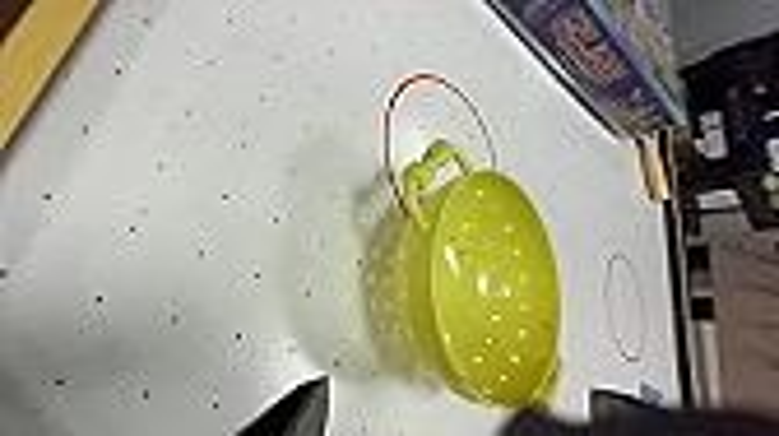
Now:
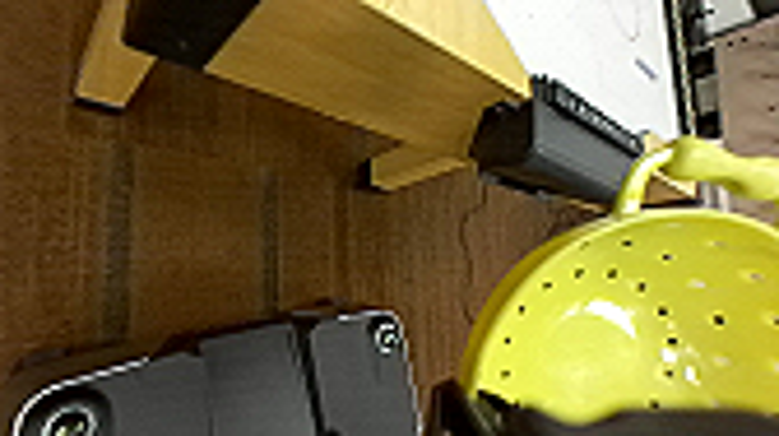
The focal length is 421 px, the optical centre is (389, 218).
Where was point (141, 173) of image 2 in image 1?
hidden
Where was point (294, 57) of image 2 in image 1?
out of view
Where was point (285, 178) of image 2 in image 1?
hidden
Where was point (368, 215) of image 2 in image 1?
hidden
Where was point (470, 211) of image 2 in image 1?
hidden
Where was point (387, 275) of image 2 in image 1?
out of view
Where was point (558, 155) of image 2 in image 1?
out of view
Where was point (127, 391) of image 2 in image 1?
out of view
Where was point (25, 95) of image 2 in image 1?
out of view
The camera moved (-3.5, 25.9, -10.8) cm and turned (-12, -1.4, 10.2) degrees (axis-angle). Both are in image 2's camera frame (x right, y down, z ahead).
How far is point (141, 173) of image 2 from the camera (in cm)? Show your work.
Match in image 1: hidden, so can't triangulate
Depth ≈ 86.9 cm
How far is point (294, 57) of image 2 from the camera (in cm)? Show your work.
Match in image 1: out of view, so can't triangulate
Depth ≈ 30.1 cm
